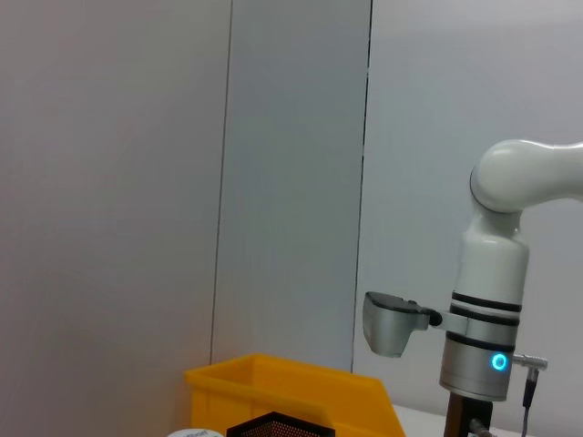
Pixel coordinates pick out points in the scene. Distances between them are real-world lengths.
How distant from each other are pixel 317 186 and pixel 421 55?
32.5 cm

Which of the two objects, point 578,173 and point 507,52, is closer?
point 578,173

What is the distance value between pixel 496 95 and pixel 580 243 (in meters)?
0.280

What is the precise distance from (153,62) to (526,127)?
0.632m

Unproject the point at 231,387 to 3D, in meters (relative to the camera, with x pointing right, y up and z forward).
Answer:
(-0.058, -0.182, 0.606)

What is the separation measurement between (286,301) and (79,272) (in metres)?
0.380

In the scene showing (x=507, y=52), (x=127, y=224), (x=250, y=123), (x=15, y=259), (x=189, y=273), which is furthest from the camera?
(x=507, y=52)

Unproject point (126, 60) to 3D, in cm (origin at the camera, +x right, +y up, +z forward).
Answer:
(-16.1, 16.2, 56.5)

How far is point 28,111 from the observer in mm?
480

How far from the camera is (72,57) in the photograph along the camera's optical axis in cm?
51.3

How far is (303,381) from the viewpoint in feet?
2.312

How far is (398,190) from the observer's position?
1023mm

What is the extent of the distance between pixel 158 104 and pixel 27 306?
0.248 meters

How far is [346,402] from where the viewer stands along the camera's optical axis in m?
0.674

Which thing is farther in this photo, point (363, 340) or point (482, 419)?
point (363, 340)

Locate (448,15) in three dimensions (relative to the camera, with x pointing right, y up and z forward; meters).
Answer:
(0.289, 0.363, 0.990)

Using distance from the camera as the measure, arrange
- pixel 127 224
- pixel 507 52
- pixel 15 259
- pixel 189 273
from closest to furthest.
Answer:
pixel 15 259 < pixel 127 224 < pixel 189 273 < pixel 507 52

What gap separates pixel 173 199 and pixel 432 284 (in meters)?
0.546

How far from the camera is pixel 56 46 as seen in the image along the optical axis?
49.8 cm

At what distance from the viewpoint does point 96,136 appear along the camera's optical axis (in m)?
0.539

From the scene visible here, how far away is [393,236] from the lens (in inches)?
40.37

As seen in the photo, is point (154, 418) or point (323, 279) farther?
point (323, 279)

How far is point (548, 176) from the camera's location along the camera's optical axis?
492 mm
